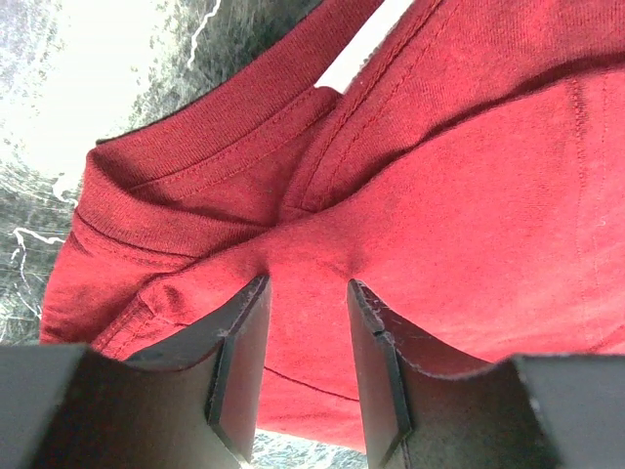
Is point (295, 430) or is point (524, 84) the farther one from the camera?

The more distant is point (295, 430).

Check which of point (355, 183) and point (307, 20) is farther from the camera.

Point (355, 183) is farther.

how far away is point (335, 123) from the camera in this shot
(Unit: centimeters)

It's 11.7 cm away.

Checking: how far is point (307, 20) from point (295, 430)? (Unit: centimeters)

About 20.4 cm.

